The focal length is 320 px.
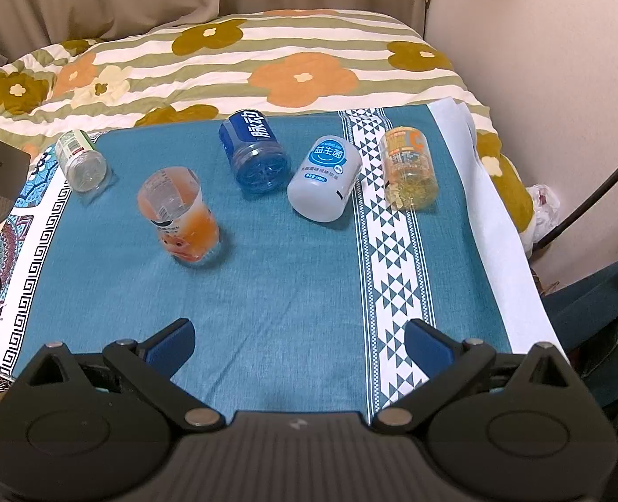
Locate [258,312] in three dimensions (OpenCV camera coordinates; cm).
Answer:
(-4.7, 5.7, 30.0)

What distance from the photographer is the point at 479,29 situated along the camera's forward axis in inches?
31.84

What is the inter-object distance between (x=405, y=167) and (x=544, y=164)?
2.213 feet

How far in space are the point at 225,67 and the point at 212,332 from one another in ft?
2.745

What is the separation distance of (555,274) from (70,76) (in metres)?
1.788

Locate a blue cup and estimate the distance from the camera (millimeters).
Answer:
[256,152], 323 millimeters

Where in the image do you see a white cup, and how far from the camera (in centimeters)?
(325, 179), 30.4 centimeters

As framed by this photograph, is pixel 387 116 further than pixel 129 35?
No

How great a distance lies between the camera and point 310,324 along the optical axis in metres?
0.295

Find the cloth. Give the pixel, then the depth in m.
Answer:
(293, 282), 0.316 m

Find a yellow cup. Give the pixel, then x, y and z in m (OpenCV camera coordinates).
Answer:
(410, 168), at (0.104, -0.084, 0.316)

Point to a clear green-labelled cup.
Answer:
[81,165]

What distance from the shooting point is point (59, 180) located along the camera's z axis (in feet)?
1.281

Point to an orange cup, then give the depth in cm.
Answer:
(181, 218), 25.7 cm

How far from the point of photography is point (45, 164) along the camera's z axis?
412 millimetres

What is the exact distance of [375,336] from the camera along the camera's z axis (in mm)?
288

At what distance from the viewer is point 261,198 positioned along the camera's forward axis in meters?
0.366

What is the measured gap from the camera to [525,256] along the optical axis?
0.861 ft

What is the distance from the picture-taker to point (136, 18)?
105.1cm

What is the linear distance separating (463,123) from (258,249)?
0.322 meters

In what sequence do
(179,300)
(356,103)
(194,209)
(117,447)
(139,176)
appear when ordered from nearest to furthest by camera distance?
(117,447) < (194,209) < (179,300) < (139,176) < (356,103)

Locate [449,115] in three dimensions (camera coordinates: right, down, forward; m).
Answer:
(0.210, -0.198, 0.423)

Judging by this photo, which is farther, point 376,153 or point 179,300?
point 376,153
